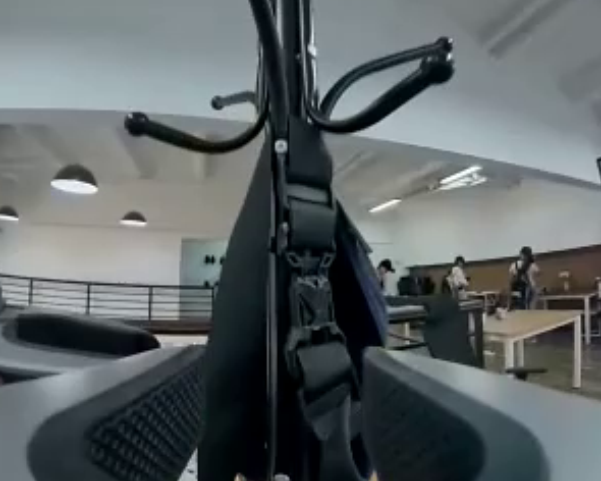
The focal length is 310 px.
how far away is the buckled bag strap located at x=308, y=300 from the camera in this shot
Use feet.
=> Approx. 0.7 feet.
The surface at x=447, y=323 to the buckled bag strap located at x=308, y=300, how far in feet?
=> Approx. 5.6 feet.
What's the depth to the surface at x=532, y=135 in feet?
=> Approx. 8.4 feet.
